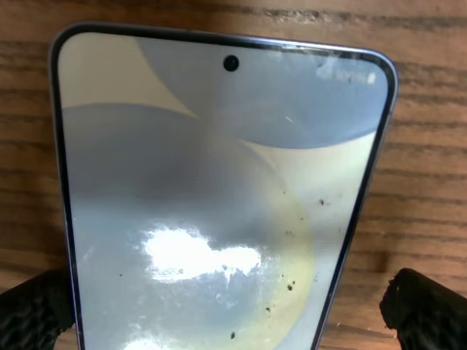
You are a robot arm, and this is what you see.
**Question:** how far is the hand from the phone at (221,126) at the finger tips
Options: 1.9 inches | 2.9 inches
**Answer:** 1.9 inches

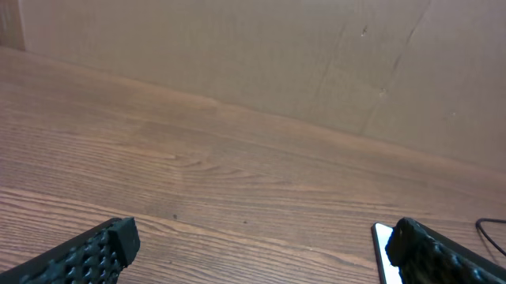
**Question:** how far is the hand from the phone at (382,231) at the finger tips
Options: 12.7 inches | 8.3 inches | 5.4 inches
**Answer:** 12.7 inches

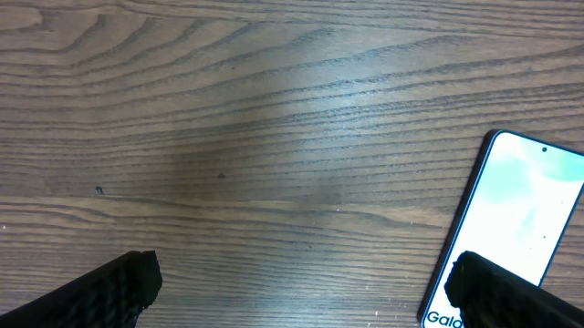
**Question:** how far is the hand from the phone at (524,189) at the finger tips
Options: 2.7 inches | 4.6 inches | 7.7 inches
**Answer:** 7.7 inches

